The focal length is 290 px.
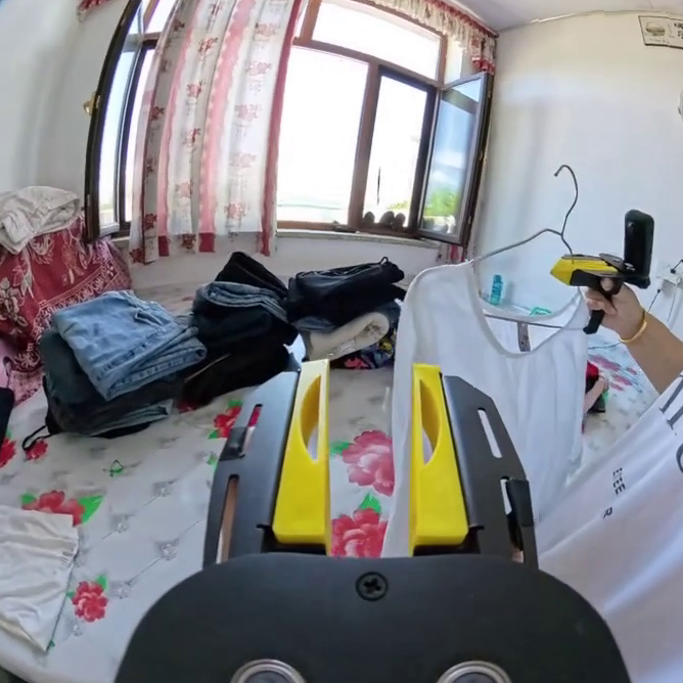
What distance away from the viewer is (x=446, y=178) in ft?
7.909

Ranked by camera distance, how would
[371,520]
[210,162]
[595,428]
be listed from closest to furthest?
1. [371,520]
2. [595,428]
3. [210,162]

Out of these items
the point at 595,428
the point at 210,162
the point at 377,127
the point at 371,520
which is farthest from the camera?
the point at 377,127

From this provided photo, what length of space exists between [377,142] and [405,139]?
29.0cm

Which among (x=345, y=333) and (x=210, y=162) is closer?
(x=345, y=333)

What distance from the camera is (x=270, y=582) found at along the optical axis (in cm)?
4.4

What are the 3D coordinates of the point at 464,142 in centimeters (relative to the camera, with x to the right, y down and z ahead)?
(106.7, -187.3, 216.0)

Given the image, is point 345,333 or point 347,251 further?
point 347,251

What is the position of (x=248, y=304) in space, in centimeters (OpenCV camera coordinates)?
(-29.9, -12.2, 90.9)

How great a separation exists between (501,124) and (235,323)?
105.85 inches

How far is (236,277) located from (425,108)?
2632mm

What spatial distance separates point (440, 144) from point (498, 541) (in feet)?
10.222

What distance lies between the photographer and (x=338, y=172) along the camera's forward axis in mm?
2336

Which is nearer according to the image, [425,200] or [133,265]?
[133,265]

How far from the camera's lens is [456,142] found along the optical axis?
2213 millimetres

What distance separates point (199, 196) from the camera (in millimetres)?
1831

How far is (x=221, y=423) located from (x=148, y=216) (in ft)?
5.817

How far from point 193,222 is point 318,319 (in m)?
1.581

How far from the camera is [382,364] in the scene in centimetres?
112.1

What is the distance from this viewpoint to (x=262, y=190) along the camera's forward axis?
1.966m

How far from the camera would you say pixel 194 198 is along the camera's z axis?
5.989ft

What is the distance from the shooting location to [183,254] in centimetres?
197.0

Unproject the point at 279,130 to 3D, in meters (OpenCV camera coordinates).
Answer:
(-0.499, -1.557, 1.813)
